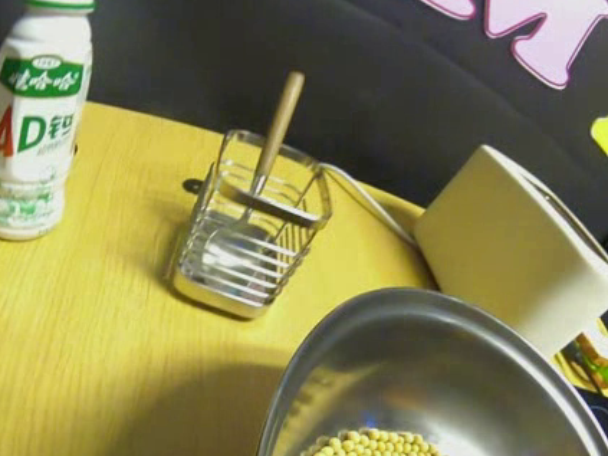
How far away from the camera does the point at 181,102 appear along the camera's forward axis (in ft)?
2.02

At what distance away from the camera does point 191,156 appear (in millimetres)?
475

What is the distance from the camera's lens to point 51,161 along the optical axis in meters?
0.24

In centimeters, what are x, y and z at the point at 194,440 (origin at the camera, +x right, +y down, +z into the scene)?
(-5.3, 12.4, 20.9)

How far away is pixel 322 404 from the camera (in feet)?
0.65

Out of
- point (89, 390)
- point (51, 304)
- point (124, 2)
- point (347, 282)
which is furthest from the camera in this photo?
point (124, 2)

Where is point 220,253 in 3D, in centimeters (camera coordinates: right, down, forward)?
(-5.5, 1.9, 30.0)

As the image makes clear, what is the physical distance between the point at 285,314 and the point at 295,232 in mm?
81

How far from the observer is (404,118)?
2.356 feet

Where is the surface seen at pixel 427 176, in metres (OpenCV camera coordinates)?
(0.221, -0.111, 0.798)

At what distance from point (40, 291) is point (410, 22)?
2.073ft

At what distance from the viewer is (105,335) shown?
0.770ft

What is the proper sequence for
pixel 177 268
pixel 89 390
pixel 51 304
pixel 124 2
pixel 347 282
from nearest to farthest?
pixel 89 390 < pixel 51 304 < pixel 177 268 < pixel 347 282 < pixel 124 2

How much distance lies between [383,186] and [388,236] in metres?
0.25

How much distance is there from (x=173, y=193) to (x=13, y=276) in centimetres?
18.3

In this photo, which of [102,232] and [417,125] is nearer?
[102,232]

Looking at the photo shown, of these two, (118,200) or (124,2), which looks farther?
(124,2)

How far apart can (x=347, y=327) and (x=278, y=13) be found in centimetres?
54.0

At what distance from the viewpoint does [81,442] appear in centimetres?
17.4

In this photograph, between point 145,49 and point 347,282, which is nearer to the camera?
point 347,282

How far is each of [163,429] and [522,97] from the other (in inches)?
32.13

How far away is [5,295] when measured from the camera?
8.64 inches

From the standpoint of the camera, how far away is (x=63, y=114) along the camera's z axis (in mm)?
230
